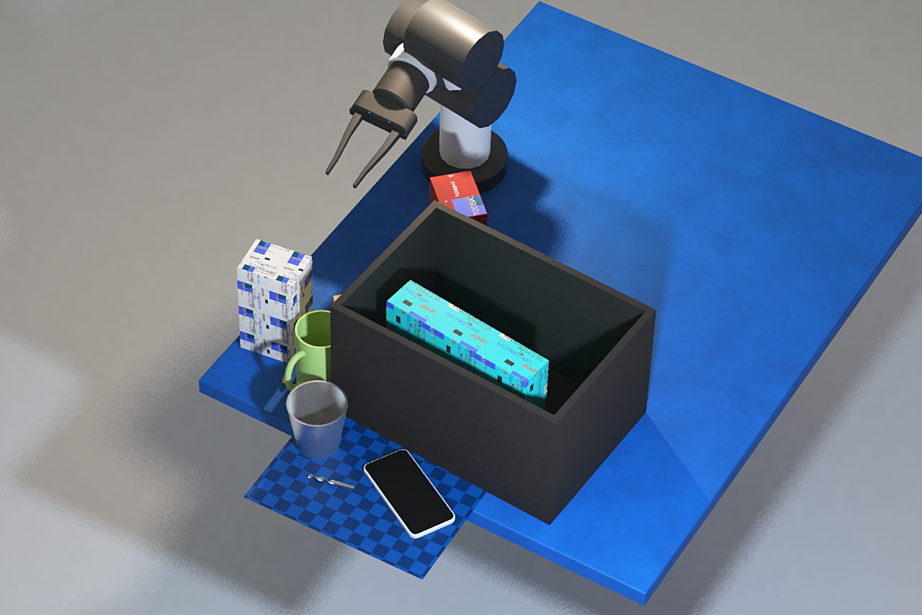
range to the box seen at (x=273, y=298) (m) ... 4.31
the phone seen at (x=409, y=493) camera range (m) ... 4.23
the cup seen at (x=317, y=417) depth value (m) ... 4.31
